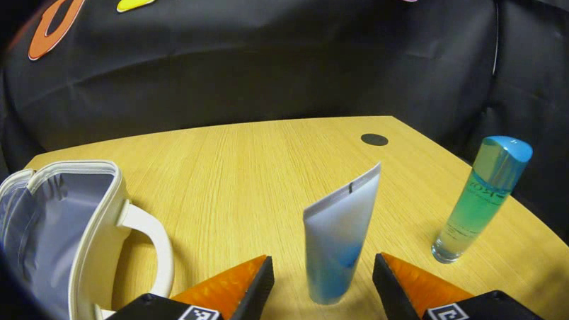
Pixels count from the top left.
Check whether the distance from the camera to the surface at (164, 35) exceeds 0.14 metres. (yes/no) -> Yes.
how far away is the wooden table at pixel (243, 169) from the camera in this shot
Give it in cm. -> 31.4 centimetres.
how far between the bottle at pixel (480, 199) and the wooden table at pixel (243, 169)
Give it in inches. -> 11.1 inches.
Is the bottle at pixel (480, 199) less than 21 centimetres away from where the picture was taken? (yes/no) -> Yes.
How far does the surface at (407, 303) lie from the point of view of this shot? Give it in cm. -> 7.1 centimetres.
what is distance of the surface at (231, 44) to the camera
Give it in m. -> 0.375 metres.
